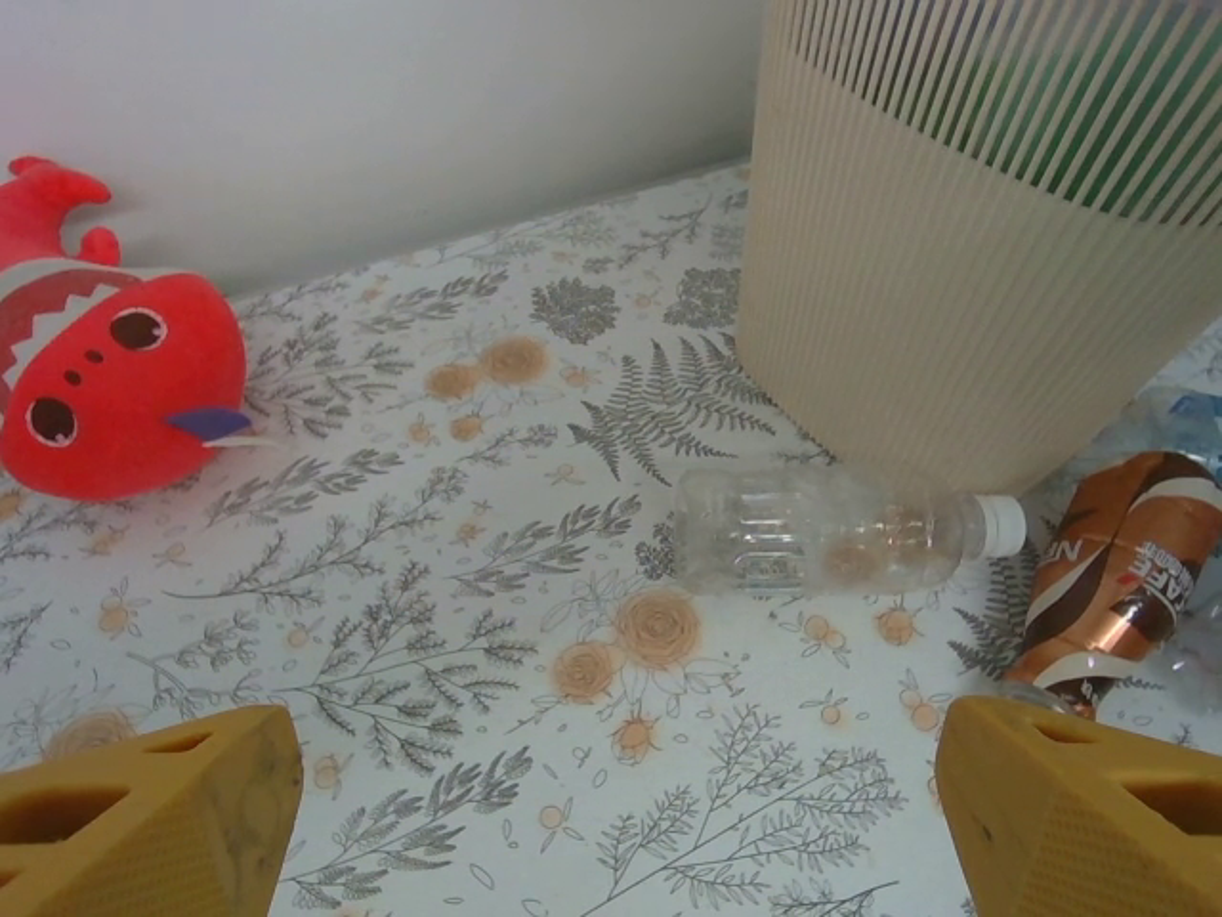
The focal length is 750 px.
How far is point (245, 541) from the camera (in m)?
0.394
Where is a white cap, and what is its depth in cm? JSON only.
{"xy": [1003, 511], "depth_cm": 35.4}
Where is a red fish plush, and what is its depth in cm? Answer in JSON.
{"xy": [121, 358], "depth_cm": 35.4}
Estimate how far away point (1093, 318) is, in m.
0.277
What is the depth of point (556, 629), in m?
0.366
